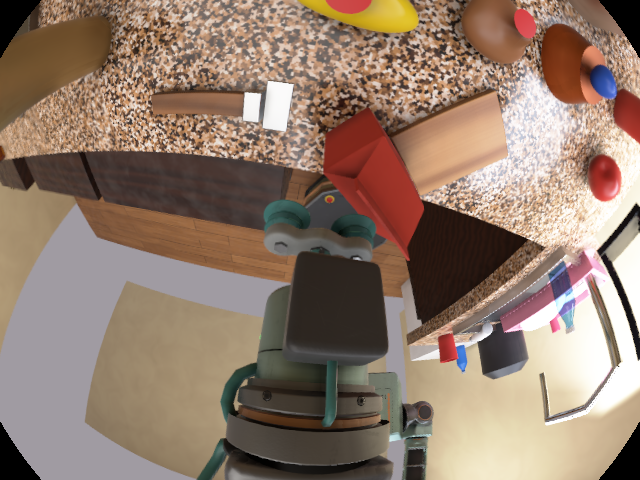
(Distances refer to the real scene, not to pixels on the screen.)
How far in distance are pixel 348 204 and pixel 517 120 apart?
3.202 feet

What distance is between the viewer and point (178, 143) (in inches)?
9.51

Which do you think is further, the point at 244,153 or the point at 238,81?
the point at 244,153

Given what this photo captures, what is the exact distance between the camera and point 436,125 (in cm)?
20.3

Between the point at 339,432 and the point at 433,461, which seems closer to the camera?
the point at 339,432

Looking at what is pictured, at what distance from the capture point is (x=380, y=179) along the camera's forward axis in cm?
15.3

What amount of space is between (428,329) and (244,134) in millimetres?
943

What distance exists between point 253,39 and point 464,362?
201.3 cm

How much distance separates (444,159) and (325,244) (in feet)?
0.691

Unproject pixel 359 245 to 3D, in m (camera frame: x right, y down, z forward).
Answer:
(0.024, 0.003, 0.134)

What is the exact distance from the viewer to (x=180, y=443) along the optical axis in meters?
1.594

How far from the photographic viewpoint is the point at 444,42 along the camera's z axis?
5.40 inches

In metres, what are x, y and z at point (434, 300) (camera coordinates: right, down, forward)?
(0.527, 0.279, 0.902)

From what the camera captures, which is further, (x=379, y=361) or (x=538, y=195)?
(x=379, y=361)

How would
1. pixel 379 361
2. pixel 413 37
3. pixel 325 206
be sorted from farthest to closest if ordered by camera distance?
pixel 379 361
pixel 325 206
pixel 413 37

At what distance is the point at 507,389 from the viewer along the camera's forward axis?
91.5 centimetres

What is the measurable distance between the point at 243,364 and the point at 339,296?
3.258 m

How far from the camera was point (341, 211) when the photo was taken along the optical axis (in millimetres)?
1187

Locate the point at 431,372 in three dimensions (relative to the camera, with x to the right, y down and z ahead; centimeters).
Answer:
(116.8, 138.8, 182.9)

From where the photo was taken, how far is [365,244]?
0.446 ft

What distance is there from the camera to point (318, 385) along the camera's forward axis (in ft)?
0.209

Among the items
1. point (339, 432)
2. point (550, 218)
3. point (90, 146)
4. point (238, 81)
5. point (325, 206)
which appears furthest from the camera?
point (325, 206)

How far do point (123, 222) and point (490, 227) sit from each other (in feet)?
9.551
